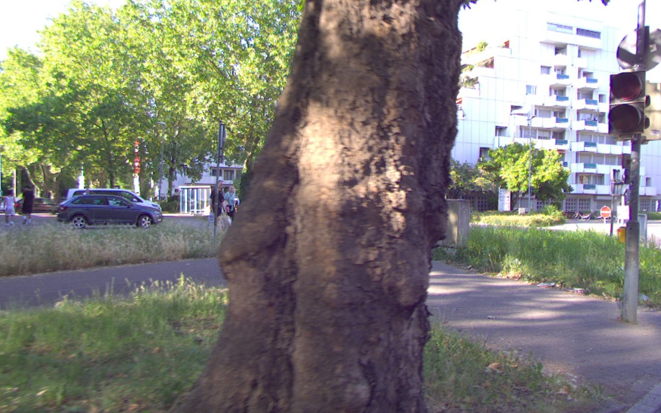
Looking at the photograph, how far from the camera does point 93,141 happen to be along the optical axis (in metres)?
32.6

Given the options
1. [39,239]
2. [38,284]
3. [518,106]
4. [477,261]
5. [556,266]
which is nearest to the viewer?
[38,284]

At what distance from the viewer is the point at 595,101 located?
217ft

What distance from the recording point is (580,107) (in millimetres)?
67446

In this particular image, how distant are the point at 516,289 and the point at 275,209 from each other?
271 inches

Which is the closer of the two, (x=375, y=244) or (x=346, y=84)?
(x=346, y=84)

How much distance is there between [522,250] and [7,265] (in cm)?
952

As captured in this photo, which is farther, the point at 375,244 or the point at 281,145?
the point at 375,244

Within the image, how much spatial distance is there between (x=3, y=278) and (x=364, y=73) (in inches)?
292

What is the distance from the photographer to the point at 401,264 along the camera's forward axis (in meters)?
10.4

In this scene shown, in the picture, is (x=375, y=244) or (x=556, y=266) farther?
(x=375, y=244)

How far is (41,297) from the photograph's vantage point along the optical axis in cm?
629

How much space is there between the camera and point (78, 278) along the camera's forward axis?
771 centimetres

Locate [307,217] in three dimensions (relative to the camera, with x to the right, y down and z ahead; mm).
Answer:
(-111, 49, 2378)

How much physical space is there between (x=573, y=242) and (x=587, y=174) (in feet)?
212

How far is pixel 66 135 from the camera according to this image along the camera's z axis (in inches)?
1262

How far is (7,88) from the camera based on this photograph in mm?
52582

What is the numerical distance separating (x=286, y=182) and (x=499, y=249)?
921 cm

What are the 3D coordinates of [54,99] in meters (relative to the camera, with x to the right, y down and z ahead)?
(-19.69, -7.34, 34.70)

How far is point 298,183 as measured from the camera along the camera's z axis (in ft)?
8.02

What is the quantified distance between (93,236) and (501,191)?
168 feet

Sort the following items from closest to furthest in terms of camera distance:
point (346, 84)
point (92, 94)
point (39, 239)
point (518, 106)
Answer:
point (346, 84), point (39, 239), point (92, 94), point (518, 106)

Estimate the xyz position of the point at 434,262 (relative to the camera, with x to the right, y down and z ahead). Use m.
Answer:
(2.32, 1.19, 11.00)
